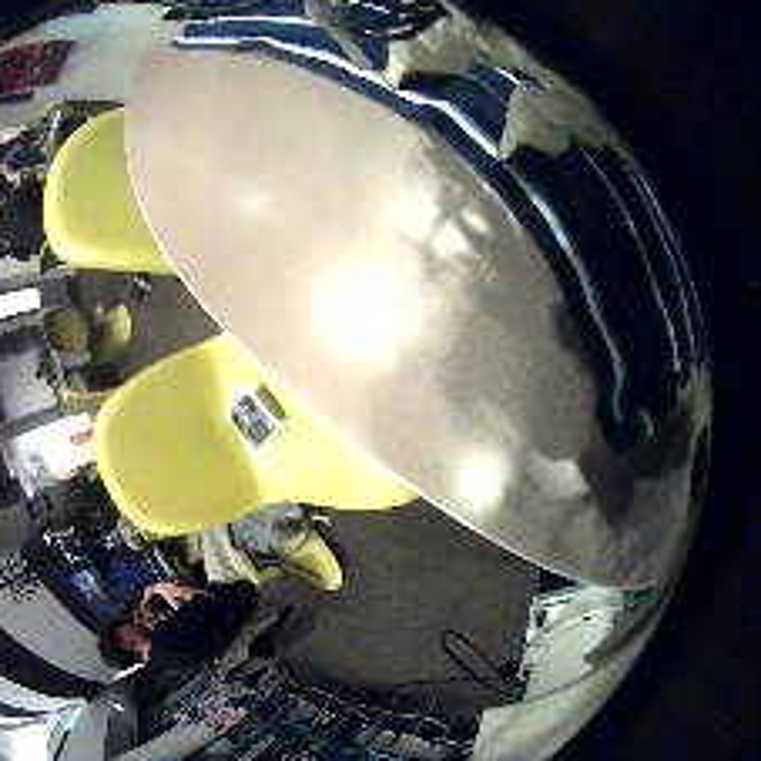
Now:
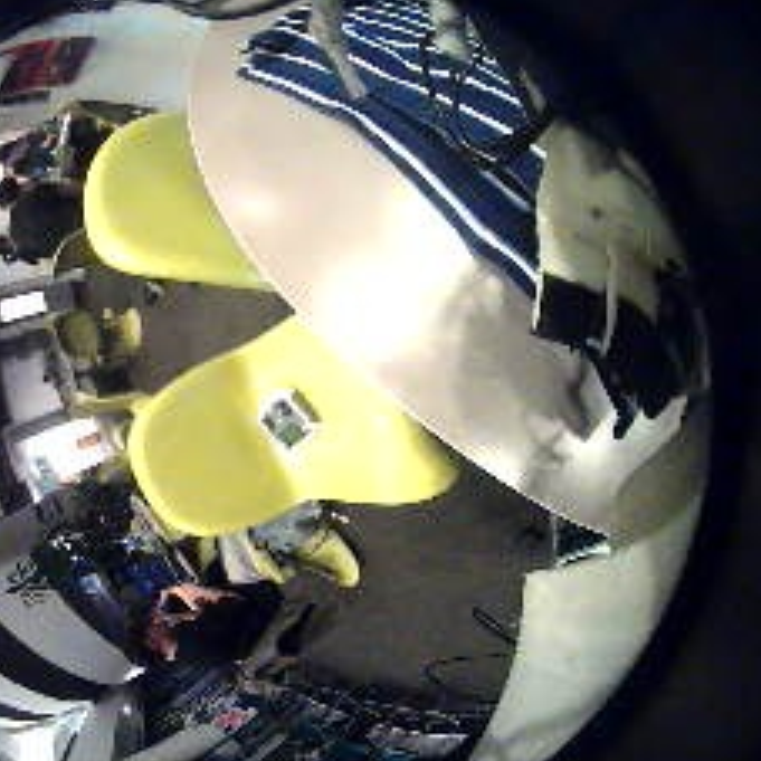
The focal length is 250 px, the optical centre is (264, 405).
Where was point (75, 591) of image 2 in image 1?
[65, 588]
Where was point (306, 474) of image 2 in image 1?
[274, 473]
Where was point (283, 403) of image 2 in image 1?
[247, 400]
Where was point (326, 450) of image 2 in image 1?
[293, 449]
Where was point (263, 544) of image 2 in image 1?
[241, 544]
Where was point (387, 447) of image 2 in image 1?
[352, 447]
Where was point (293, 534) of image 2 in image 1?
[271, 535]
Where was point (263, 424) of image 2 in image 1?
[231, 420]
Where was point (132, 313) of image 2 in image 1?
[121, 309]
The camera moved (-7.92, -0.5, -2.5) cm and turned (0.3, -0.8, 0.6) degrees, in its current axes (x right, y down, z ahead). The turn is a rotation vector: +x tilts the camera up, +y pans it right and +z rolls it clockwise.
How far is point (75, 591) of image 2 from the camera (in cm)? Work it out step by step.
Match in image 1: (65, 588)
Lens distortion: too large to triangulate
Depth by eye ~ 398.3 cm
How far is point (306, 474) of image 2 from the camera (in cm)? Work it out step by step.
Match in image 1: (274, 473)
Lens distortion: small
With the camera's turn undone = (274, 473) rotated by (-0.3, 0.8, -0.6) degrees = (278, 474)
Shift in x = 278 - 306 = -28 px
Pixels from centre = 278 - 264 = 14 px
Depth = (focal length * move right - pixels from centre * move ahead) / shift = (250 * (-7.92) - 14 * (-2.5)) / (-28) = (-1980 - (-35)) / (-28) = -1945 / (-28) = 69.5 cm
